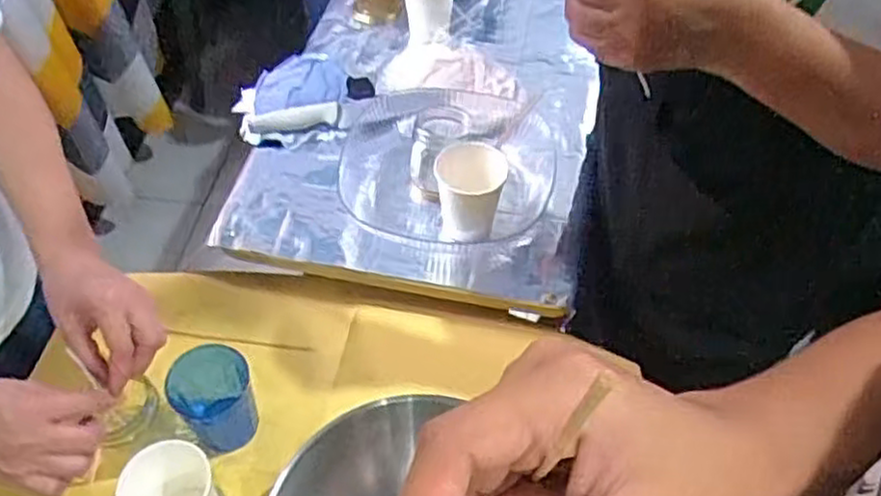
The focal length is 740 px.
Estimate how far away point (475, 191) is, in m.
0.741
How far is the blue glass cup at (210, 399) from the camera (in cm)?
67.9
